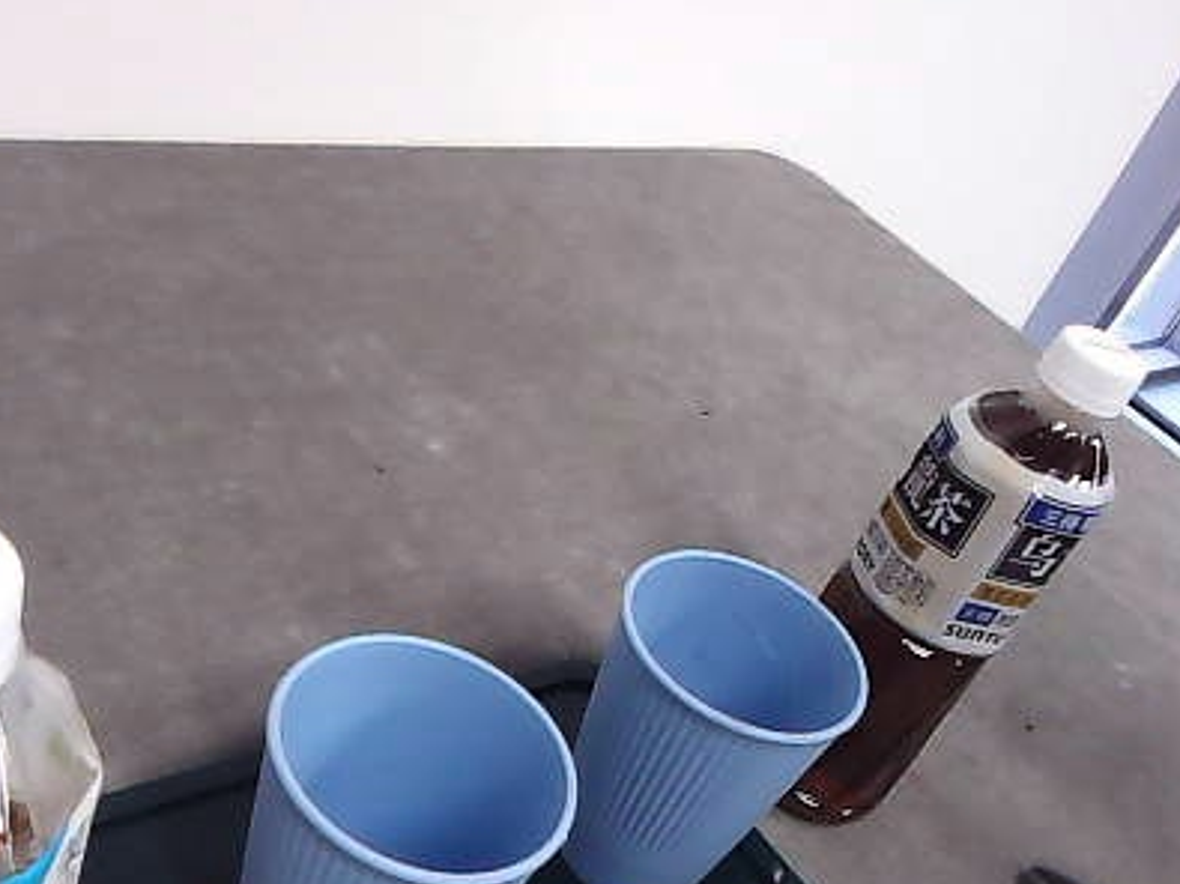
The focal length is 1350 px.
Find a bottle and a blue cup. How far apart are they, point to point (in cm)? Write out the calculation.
Bottle: pixel (1008, 485), depth ≈ 43.5 cm
Blue cup: pixel (727, 676), depth ≈ 47.6 cm
Difference across the image ≈ 10.5 cm
Depth difference = 47.6 - 43.5 = 4.1 cm
Total distance = sqrt(difference across the image^2 + depth difference^2) = sqrt(10.5^2 + 4.1^2) = 11.3 cm
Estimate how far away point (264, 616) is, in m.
0.533
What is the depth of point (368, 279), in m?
0.754
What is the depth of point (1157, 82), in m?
1.459
